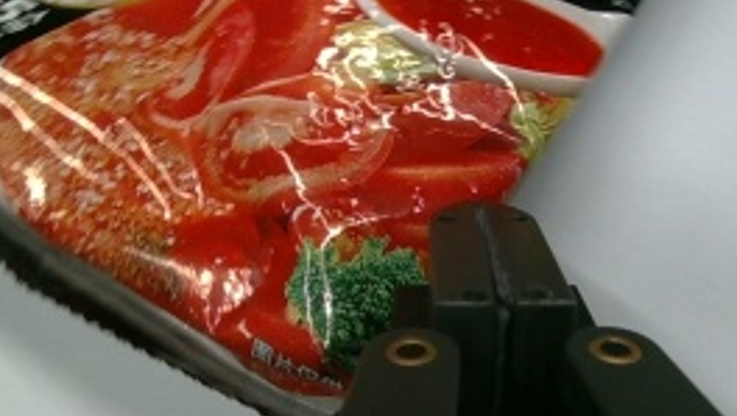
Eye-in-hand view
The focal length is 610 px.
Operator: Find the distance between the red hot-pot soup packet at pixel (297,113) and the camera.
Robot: 11.2 cm.
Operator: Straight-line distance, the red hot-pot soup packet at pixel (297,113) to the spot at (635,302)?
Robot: 8.2 cm.
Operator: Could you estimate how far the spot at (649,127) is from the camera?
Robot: 14.3 cm.
